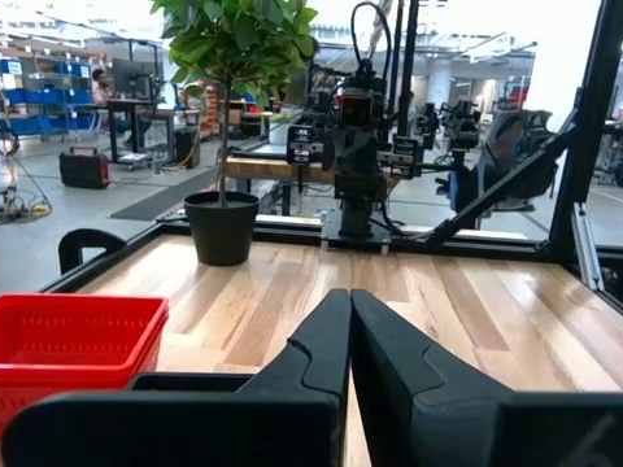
> Next: the surface at x=107, y=195 or the surface at x=79, y=256, which is closer to the camera?
the surface at x=79, y=256
> Compare the surface at x=144, y=324 with the surface at x=469, y=131: which one is closer to the camera?
the surface at x=144, y=324
> which one closer to camera, the surface at x=256, y=182 or the surface at x=170, y=187?
the surface at x=256, y=182
> In three-dimensional space, how far apart are the surface at x=469, y=131 and the surface at x=409, y=263, in meters?
roughly 1.17 m
> What's the distance from my viewpoint to the surface at x=409, y=263, in meters?
roughly 0.73 m
> What's the as-the-crow-flies distance from the surface at x=144, y=324 to the surface at x=79, y=256, in meters?
roughly 0.35 m
